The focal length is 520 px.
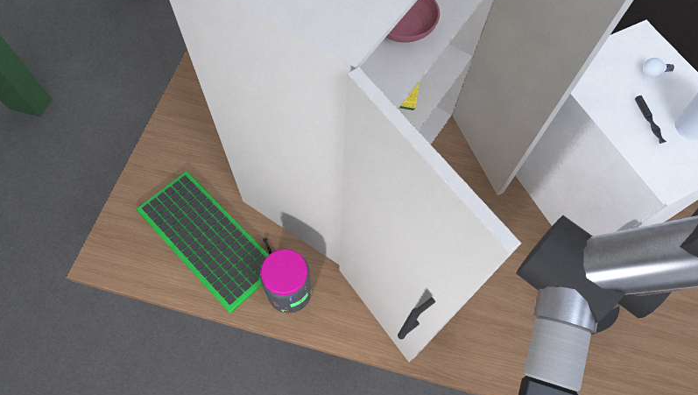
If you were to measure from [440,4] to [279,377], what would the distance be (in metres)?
1.26

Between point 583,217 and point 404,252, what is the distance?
51.5 cm

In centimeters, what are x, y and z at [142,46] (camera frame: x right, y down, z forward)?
(-87.6, -63.8, 220.0)

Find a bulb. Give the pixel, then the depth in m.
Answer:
[656, 67], 0.872 m

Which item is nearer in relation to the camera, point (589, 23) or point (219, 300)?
point (589, 23)

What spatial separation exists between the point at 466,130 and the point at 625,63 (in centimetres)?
34.7

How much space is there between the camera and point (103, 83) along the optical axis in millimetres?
2112

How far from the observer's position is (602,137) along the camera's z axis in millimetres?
851

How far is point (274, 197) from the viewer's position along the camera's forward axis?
94.8 centimetres

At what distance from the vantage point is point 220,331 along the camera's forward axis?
5.567 ft

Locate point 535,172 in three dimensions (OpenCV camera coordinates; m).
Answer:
(0.387, -0.051, 1.068)

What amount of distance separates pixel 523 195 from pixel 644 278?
56.7cm

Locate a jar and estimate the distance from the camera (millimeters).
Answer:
(286, 280), 885 millimeters

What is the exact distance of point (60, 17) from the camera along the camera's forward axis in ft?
7.41

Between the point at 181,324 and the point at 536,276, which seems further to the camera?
the point at 181,324

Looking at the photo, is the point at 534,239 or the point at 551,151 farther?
the point at 534,239

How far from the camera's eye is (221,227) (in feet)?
3.45

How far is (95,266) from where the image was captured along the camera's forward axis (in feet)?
3.37

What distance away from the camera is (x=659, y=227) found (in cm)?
56.5
